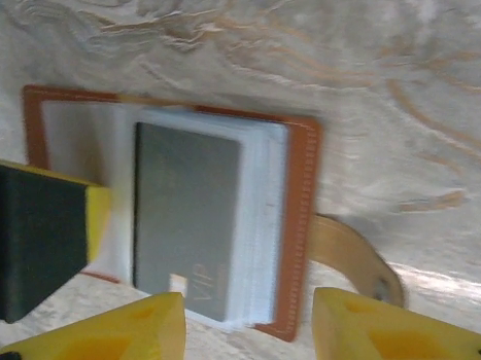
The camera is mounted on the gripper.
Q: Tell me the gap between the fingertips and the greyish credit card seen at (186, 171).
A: Roughly 9.1 cm
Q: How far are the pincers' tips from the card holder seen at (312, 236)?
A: Roughly 8.5 cm
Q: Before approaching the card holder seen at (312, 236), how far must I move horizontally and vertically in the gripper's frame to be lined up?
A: Right: 2.8 cm; down: 3.3 cm
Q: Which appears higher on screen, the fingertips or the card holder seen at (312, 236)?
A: The card holder seen at (312, 236)
